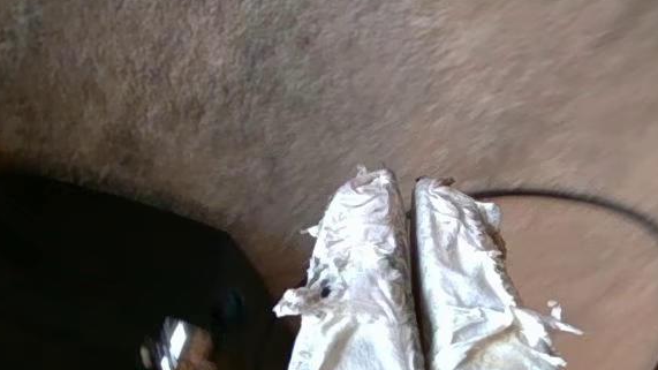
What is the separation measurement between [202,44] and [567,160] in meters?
0.270

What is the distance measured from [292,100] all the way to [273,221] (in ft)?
0.374

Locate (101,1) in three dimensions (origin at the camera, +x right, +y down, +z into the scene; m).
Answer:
(-0.135, -0.108, 0.452)

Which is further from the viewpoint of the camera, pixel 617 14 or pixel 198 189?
pixel 198 189

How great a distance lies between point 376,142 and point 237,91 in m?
0.102

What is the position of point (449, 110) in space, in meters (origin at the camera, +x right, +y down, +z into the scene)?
(0.082, -0.050, 0.507)

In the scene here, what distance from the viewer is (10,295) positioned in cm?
35.1

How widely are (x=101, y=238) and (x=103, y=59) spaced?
113mm

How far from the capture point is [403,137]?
52.3 cm

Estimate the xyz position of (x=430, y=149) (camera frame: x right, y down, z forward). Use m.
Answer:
(0.072, -0.024, 0.530)

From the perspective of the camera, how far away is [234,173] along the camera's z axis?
54.3 centimetres

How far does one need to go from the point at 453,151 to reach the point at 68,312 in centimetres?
28.8

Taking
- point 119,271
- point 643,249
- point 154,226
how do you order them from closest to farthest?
point 119,271 < point 154,226 < point 643,249

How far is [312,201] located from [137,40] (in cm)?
17.2

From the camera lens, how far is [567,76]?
489 millimetres

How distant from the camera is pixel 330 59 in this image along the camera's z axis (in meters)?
0.480

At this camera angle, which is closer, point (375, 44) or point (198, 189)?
point (375, 44)

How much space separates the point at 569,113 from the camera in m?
0.509

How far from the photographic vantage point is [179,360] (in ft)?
1.139

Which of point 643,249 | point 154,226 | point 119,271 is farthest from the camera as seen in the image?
point 643,249

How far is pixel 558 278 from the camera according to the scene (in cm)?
63.0

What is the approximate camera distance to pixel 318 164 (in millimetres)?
537
